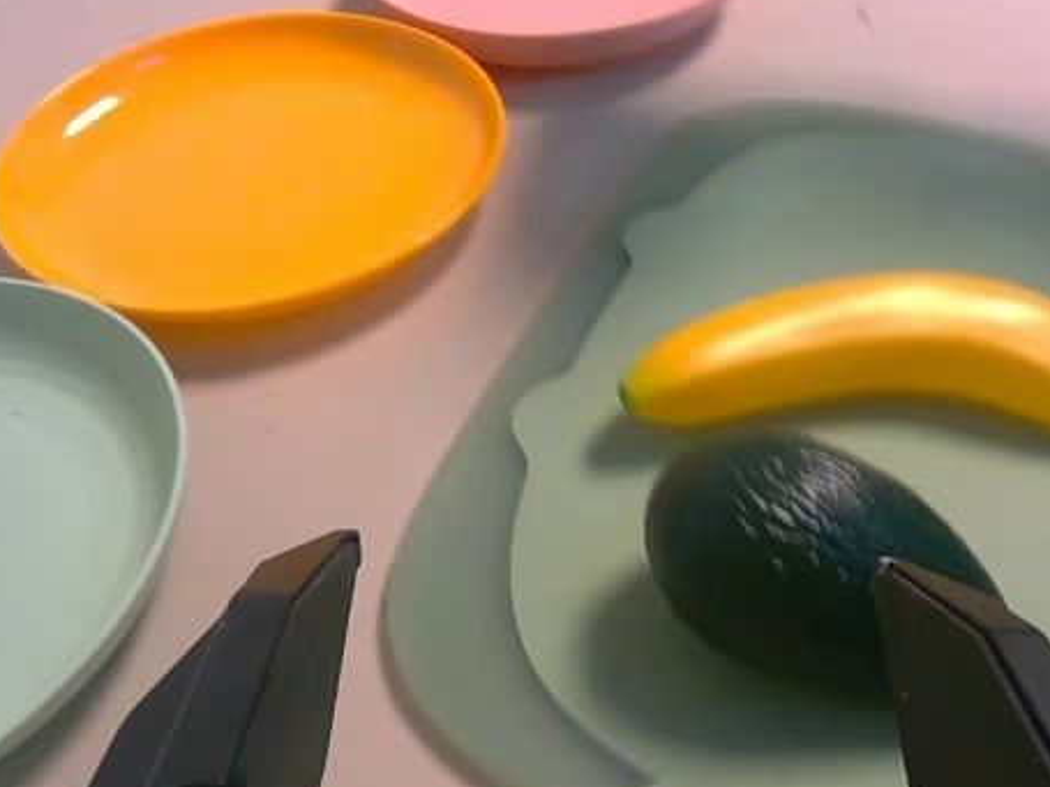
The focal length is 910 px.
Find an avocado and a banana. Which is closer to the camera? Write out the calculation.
Avocado: at (769, 527), depth: about 20.1 cm
Banana: at (882, 335), depth: about 27.1 cm
Compare the depths: 20.1 < 27.1
Closer to the camera: avocado
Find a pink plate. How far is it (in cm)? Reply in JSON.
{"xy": [529, 19], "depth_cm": 43.4}
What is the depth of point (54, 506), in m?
0.280
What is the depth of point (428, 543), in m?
0.270
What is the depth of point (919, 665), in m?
0.111
